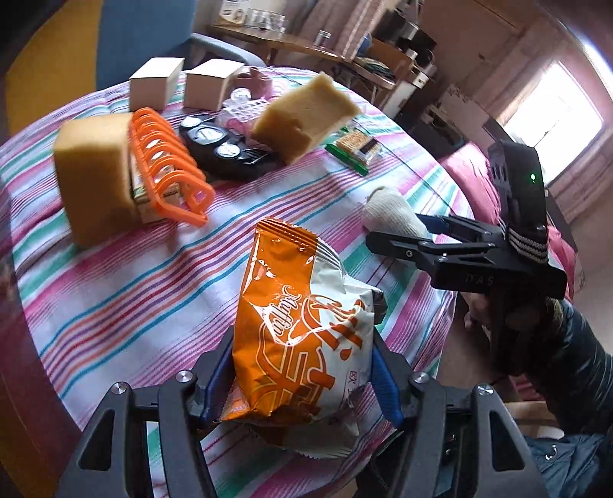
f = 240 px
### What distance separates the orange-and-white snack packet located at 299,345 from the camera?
It's roughly 83 millimeters from the lens.

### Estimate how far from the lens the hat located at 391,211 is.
Looks like 173 millimeters.

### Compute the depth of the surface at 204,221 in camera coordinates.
Its depth is about 146 millimeters.

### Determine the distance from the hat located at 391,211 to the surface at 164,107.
The distance is about 285 millimeters.

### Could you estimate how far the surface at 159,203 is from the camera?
That's 113 millimeters.

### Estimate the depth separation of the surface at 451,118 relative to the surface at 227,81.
Depth difference is 1466 millimeters.

